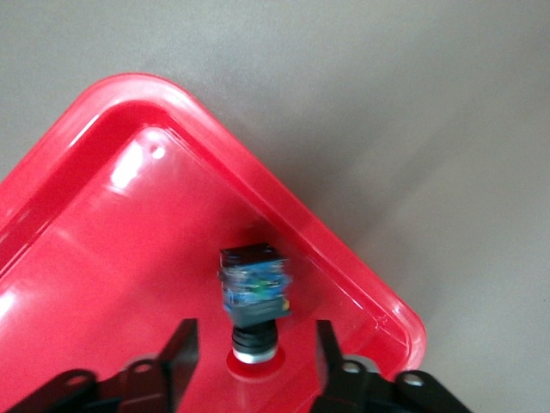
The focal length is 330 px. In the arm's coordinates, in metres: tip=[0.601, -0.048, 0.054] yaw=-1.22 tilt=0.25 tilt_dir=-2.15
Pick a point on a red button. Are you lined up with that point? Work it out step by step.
Red button: at (253, 297)
Where the gripper would land: (254, 321)
Error right in the picture ≈ -0.001 m
Error up in the picture ≈ 0.013 m
Picture right, in the arm's axes = (cos(yaw), sin(yaw)) = (cos(-1.22), sin(-1.22)) = (0.344, -0.939)
Picture up, in the arm's axes = (-sin(yaw), cos(yaw)) = (0.939, 0.344)
Move = error right × picture right + error up × picture up = -0.001 × (0.344, -0.939) + 0.013 × (0.939, 0.344) = (0.012, 0.005) m
Goal = tip + move = (0.601, -0.048) + (0.012, 0.005) = (0.613, -0.043) m
Distance to move = √(0.012² + 0.005²) = 0.013 m
Lined up (within 0.02 m)? 0.013 < 0.02, so yes
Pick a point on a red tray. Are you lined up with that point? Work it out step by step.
Red tray: at (104, 285)
Where the gripper would land: (254, 321)
Error right in the picture ≈ -0.090 m
Error up in the picture ≈ 0.005 m
Picture right, in the arm's axes = (cos(yaw), sin(yaw)) = (cos(-1.22), sin(-1.22)) = (0.344, -0.939)
Picture up, in the arm's axes = (-sin(yaw), cos(yaw)) = (0.939, 0.344)
Move = error right × picture right + error up × picture up = -0.090 × (0.344, -0.939) + 0.005 × (0.939, 0.344) = (-0.026, 0.086) m
Goal = tip + move = (0.601, -0.048) + (-0.026, 0.086) = (0.575, 0.038) m
Distance to move = √((-0.026)² + 0.086²) = 0.090 m
Lined up (within 0.02 m)? 0.090 ≥ 0.02, so no
